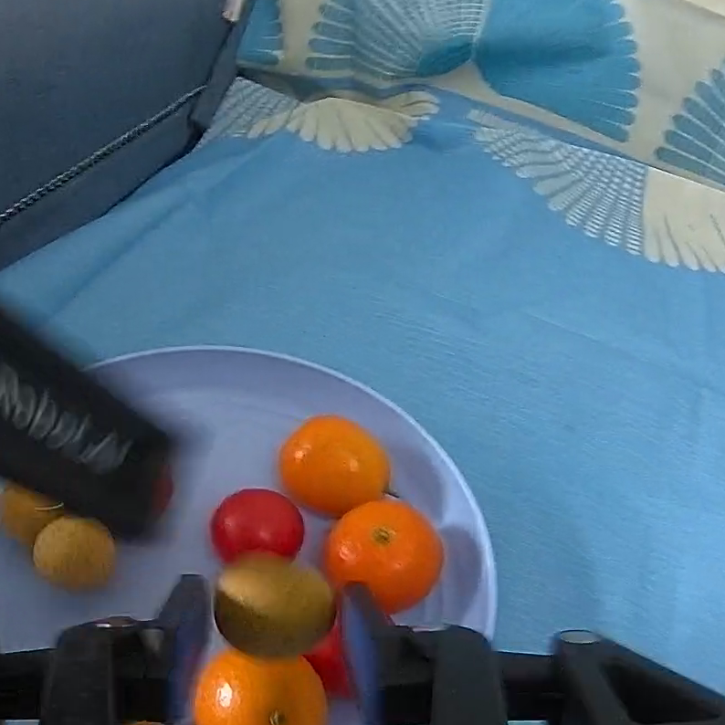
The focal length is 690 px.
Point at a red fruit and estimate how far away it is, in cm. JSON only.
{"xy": [258, 523], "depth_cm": 22.0}
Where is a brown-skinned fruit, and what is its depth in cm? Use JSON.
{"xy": [275, 608], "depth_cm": 12.5}
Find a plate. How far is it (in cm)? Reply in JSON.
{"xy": [430, 444], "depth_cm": 24.0}
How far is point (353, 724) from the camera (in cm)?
18.5
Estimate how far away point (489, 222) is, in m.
0.386
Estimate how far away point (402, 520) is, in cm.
21.3
